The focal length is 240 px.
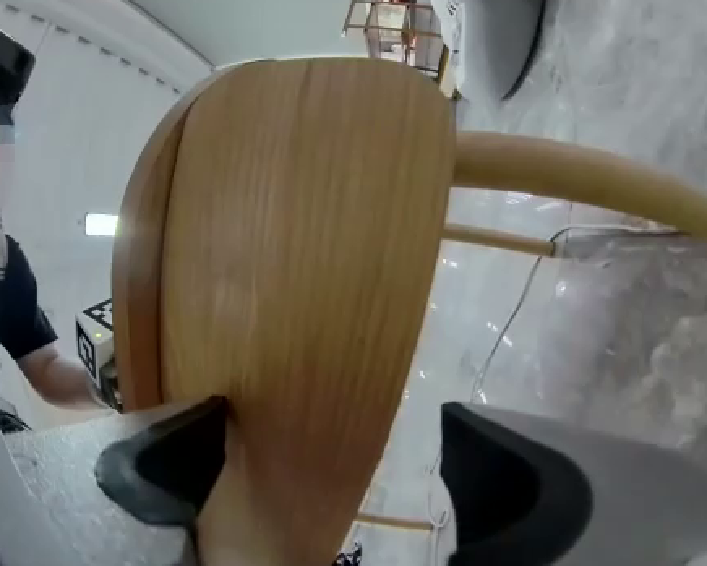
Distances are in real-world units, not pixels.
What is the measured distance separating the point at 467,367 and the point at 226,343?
0.933 m

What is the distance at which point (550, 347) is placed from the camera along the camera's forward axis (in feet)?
1.322

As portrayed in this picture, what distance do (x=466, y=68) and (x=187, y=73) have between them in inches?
120.56

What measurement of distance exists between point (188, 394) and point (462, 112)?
212.8 centimetres

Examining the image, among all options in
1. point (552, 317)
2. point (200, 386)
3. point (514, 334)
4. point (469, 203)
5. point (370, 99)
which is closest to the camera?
point (370, 99)

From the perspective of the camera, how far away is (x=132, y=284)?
0.084 meters

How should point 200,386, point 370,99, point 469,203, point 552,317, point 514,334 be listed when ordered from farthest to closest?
1. point 469,203
2. point 514,334
3. point 552,317
4. point 200,386
5. point 370,99

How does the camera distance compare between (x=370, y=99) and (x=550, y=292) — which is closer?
(x=370, y=99)

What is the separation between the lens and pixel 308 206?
0.079 metres

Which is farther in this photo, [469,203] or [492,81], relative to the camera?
[469,203]

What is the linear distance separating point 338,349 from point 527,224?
808mm

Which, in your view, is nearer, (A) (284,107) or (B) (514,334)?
(A) (284,107)

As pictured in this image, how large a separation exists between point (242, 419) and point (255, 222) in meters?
0.086

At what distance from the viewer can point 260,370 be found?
0.089m

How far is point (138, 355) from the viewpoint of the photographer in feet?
0.299

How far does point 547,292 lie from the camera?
458 mm

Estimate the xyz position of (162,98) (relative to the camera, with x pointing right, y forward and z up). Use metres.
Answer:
(-2.106, 1.885, 2.131)

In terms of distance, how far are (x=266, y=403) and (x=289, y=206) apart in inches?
3.04

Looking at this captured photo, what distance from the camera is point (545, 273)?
1.572 feet

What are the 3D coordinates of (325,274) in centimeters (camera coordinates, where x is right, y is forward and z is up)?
(-0.9, 8.1, 0.3)

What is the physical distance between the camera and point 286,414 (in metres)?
0.089

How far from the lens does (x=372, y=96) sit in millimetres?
70

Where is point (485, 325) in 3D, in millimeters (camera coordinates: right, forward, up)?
(448, 786, -142)
